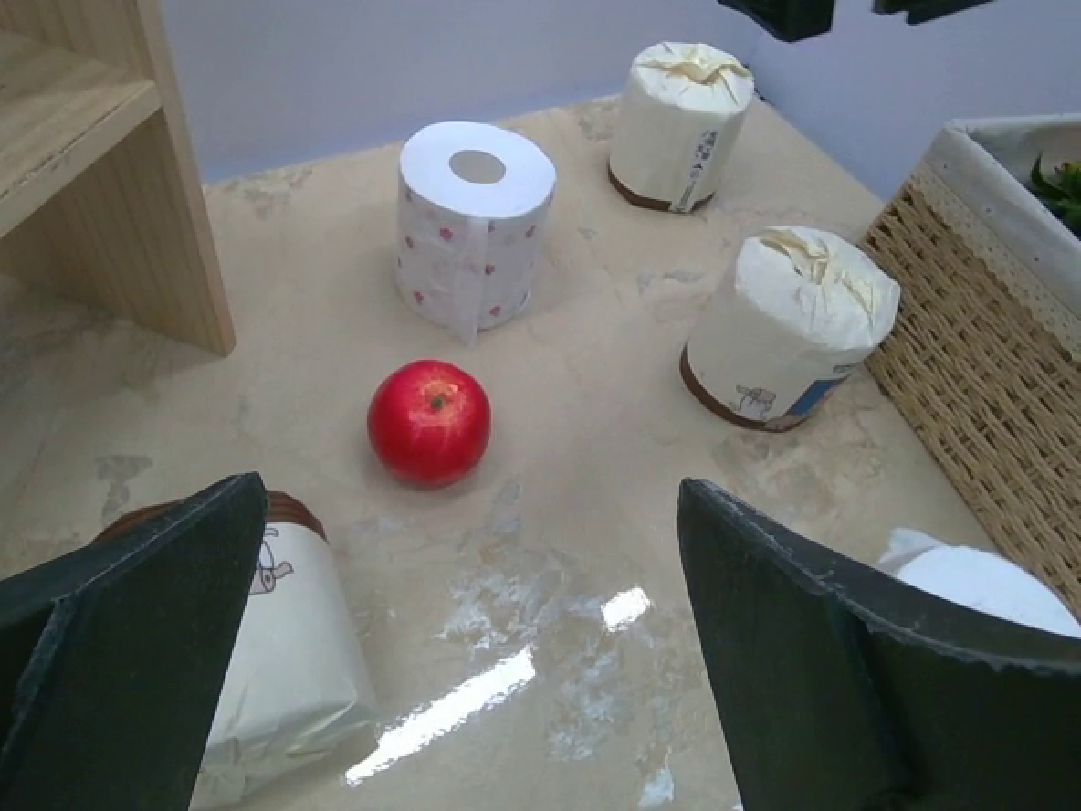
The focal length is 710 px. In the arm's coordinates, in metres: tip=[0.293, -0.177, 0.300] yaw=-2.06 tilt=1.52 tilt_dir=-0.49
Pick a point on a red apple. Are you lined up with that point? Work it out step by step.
Red apple: at (430, 417)
Going straight down, the gripper lands at: (416, 766)
Error right in the image ≈ -0.008 m
Error up in the image ≈ 0.170 m
Image right, in the arm's axes = (cos(yaw), sin(yaw)) = (cos(-2.06), sin(-2.06)) = (-0.470, -0.883)
Image up, in the arm's axes = (-sin(yaw), cos(yaw)) = (0.883, -0.470)
Move = error right × image right + error up × image up = -0.008 × (-0.470, -0.883) + 0.170 × (0.883, -0.470) = (0.154, -0.073) m
Target = tip + move = (0.293, -0.177) + (0.154, -0.073) = (0.447, -0.250) m
Distance to move = √(0.154² + (-0.073)²) = 0.170 m
Lined up (within 0.02 m)? 0.170 ≥ 0.02, so no
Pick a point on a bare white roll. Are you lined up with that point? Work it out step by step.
Bare white roll: at (479, 181)
Going straight down, the gripper lands at: (416, 766)
Error right in the image ≈ 0.013 m
Error up in the image ≈ 0.347 m
Image right, in the arm's axes = (cos(yaw), sin(yaw)) = (cos(-2.06), sin(-2.06)) = (-0.470, -0.883)
Image up, in the arm's axes = (-sin(yaw), cos(yaw)) = (0.883, -0.470)
Move = error right × image right + error up × image up = 0.013 × (-0.470, -0.883) + 0.347 × (0.883, -0.470) = (0.300, -0.175) m
Target = tip + move = (0.293, -0.177) + (0.300, -0.175) = (0.593, -0.352) m
Distance to move = √(0.300² + (-0.175)²) = 0.347 m
Lined up (within 0.02 m)? 0.347 ≥ 0.02, so no
